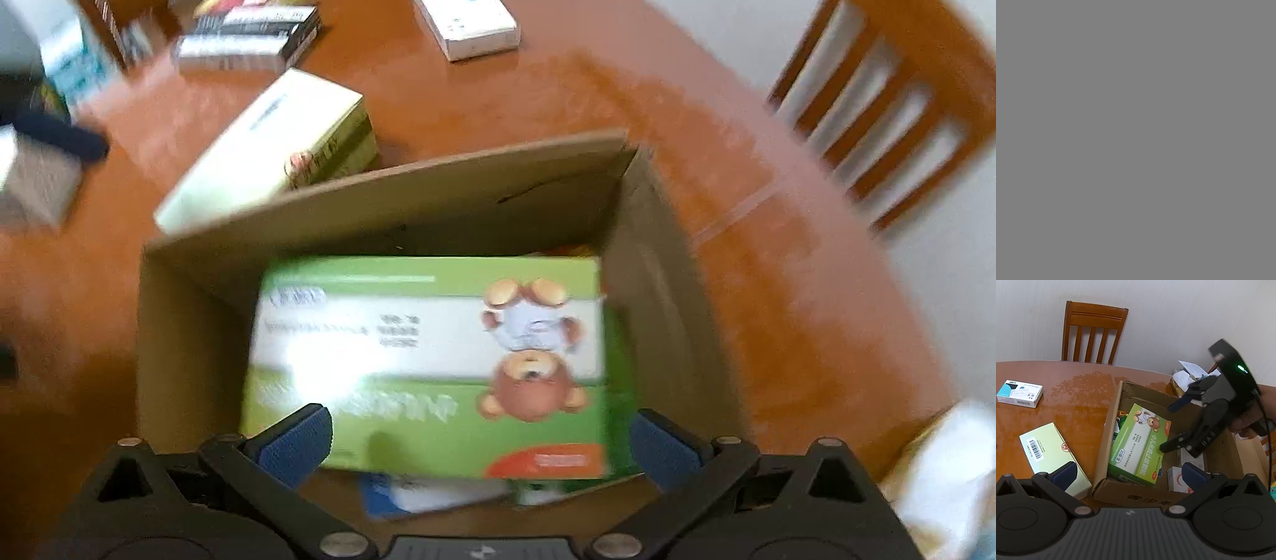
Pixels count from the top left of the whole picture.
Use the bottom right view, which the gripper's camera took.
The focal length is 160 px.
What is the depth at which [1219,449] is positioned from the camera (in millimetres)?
358

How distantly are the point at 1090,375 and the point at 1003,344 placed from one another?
0.872 m

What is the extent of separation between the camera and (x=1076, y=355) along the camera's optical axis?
2.964 ft

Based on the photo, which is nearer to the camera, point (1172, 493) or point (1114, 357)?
point (1172, 493)

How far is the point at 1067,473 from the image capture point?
0.358ft

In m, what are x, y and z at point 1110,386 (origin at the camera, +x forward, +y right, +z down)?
(0.454, -0.073, -0.097)

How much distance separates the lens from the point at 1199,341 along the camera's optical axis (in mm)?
1102

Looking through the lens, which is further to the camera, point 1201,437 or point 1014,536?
point 1201,437

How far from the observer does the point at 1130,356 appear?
43.44 inches

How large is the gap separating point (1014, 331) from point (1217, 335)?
1472 millimetres

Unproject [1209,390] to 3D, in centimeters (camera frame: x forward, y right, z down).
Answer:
(20.6, 10.2, -4.2)

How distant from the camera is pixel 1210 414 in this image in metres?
0.183

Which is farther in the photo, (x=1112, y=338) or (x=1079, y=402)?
(x=1112, y=338)

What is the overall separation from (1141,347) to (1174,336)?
254 mm

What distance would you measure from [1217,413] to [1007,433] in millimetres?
368

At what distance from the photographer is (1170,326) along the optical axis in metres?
0.971

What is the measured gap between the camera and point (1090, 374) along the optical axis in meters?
0.462
